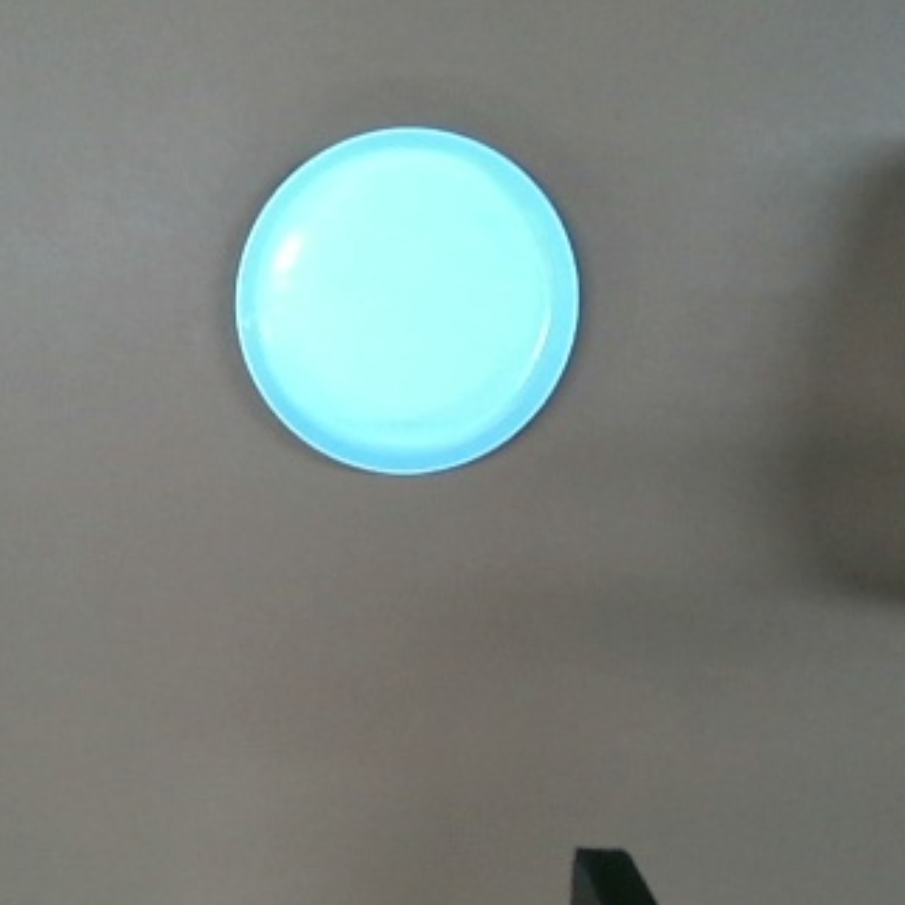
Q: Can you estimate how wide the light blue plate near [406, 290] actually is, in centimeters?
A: About 18.5 cm.
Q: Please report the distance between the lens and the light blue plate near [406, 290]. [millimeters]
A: About 599 mm.
